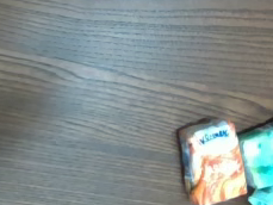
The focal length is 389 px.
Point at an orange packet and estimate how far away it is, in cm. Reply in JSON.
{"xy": [213, 161], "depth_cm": 36.3}
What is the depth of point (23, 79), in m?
0.354
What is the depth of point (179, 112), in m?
0.386
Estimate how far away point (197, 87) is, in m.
0.389
